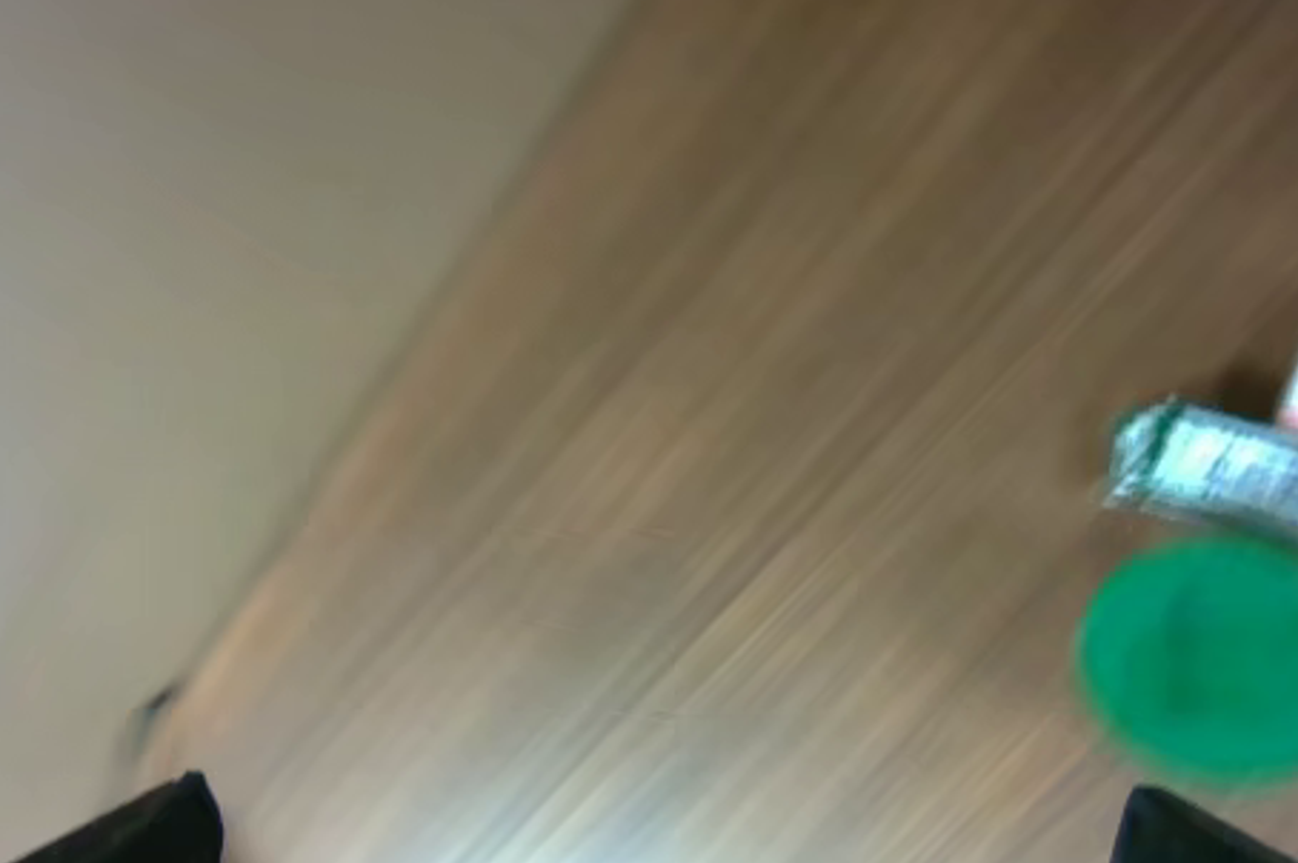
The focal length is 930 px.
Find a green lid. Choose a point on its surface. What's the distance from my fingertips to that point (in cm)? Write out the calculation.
Where the fingertips would meet: at (664, 829), depth ~ 9.5 cm
Green lid: at (1225, 672), depth ~ 29.0 cm
Ahead = object depth - fingertip depth = 29.0 - 9.5 = 19.5 cm
Right of the fingertips ~ 17.6 cm
Down from the fingertips ~ 2.3 cm
Straight-line distance = sqrt(ahead**2 + right**2 + down**2) = sqrt(19.5**2 + 17.6**2 + 2.3**2) = 26.4 cm
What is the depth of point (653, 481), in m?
0.423
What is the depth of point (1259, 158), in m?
0.324
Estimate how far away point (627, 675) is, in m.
0.414
